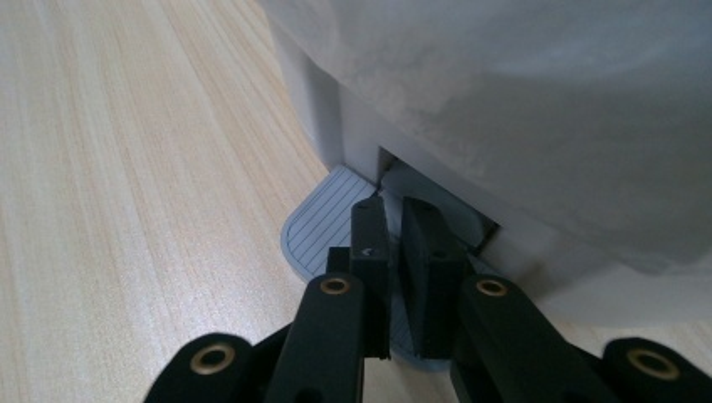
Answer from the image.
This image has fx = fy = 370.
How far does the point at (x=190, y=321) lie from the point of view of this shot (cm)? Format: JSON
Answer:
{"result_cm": 11.4}
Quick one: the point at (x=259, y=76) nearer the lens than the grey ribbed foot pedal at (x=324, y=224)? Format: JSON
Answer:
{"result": false}
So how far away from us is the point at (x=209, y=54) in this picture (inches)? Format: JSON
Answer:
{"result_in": 6.4}
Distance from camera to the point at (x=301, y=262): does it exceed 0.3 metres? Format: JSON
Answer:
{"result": false}
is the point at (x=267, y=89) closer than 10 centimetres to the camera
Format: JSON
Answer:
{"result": false}
